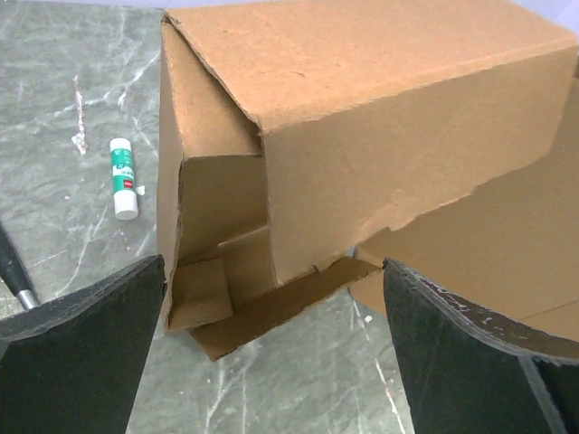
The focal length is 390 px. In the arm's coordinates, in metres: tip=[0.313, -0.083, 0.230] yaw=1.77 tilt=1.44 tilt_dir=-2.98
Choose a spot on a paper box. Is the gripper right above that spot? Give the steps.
Paper box: pixel (352, 108)
Going straight down, the gripper lands at: (207, 367)
Error right in the image ~ 0.013 m
Error up in the image ~ 0.039 m
Image right, in the arm's axes = (cos(yaw), sin(yaw)) = (cos(1.77), sin(1.77)) = (-0.198, 0.980)
Image up, in the arm's axes = (-sin(yaw), cos(yaw)) = (-0.980, -0.198)
Move = error right * image right + error up * image up = 0.013 * (-0.198, 0.980) + 0.039 * (-0.980, -0.198) = (-0.041, 0.005) m
New position = tip + move = (0.313, -0.083) + (-0.041, 0.005) = (0.272, -0.078) m
Length of the move = sqrt((-0.041)**2 + 0.005**2) = 0.041 m
Lined up (within 0.02 m)? 0.041 >= 0.02, so no
